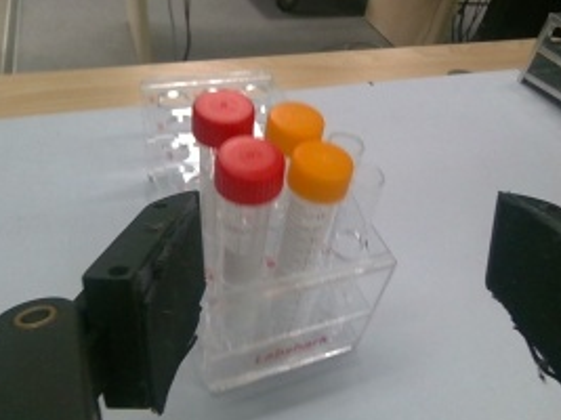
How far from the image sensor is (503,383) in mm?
230

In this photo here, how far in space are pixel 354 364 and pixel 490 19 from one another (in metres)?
1.545

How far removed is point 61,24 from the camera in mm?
1893

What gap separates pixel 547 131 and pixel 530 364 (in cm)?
26.2

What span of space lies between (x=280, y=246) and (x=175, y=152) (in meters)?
0.084

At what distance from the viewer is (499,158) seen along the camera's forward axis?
37.4 cm

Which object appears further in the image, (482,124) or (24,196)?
(482,124)

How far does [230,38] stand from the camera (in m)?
1.967

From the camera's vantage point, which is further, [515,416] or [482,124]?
[482,124]

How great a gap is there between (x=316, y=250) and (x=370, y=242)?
3.3 centimetres

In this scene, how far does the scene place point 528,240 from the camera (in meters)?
0.087

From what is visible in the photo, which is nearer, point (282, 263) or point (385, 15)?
point (282, 263)

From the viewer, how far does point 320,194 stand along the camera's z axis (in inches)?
5.71

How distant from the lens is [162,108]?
0.246 metres

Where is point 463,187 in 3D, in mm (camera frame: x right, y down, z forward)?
(139, -17, 340)

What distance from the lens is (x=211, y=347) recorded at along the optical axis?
18.5 centimetres

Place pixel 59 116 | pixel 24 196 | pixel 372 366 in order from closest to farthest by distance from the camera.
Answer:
pixel 372 366
pixel 24 196
pixel 59 116

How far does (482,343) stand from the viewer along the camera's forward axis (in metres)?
0.245

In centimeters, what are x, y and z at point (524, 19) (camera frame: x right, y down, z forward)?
(73.0, -57.0, 133.5)

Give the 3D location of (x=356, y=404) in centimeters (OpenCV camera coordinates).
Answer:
(3.6, 9.3, 21.4)

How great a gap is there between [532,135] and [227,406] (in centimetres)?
36.1

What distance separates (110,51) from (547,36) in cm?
167.4

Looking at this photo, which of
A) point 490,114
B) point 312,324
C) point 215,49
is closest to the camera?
point 312,324
